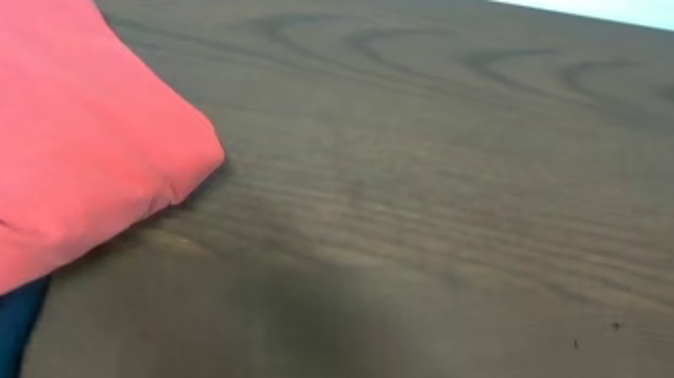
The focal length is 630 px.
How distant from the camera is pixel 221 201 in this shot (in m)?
0.464

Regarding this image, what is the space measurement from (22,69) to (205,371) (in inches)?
8.29

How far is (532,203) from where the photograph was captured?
20.04 inches

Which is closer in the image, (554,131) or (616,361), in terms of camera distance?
(616,361)

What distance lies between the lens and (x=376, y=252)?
0.458m

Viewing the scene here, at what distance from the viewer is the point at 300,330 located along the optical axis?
1.347 ft

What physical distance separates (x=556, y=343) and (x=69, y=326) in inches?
12.75

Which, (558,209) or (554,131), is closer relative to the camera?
(558,209)

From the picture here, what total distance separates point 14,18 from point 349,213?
0.843 ft

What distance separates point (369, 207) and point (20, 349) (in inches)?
10.05

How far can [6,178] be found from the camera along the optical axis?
332 millimetres

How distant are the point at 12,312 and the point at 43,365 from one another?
39mm

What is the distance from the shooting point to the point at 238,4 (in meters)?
0.606

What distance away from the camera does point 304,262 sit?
0.443 metres

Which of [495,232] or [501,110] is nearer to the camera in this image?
[495,232]

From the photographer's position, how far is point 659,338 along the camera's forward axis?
449mm

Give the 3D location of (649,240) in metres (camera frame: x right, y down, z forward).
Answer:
(0.249, 0.042, 0.505)

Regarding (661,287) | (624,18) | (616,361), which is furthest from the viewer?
(624,18)

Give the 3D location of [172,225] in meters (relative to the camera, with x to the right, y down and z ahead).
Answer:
(-0.117, 0.026, 0.446)

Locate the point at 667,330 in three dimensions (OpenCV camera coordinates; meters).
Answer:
(0.239, 0.103, 0.455)

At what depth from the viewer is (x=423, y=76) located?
0.581 metres

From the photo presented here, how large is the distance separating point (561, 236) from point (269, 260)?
229mm

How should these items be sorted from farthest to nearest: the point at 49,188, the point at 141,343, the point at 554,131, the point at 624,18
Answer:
the point at 624,18
the point at 554,131
the point at 141,343
the point at 49,188
